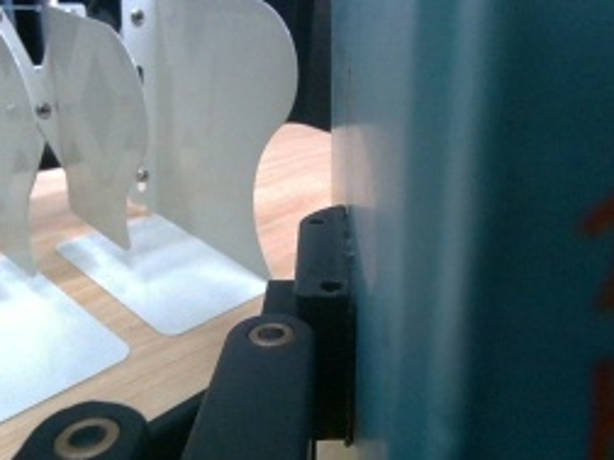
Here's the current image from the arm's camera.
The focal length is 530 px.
The estimated depth of the spot at pixel (332, 264) from the camera is ten centimetres.
Between the spot at pixel (210, 405) and the spot at pixel (242, 18), the object deeper in the scene is the spot at pixel (242, 18).
In this photo, of the spot at pixel (3, 171) and the spot at pixel (15, 271), the one closer to the camera is the spot at pixel (3, 171).
The distance between the lens and the spot at pixel (118, 237) is thirty-four centimetres.
In this image, the depth of the spot at pixel (303, 285) is roughly ten centimetres.
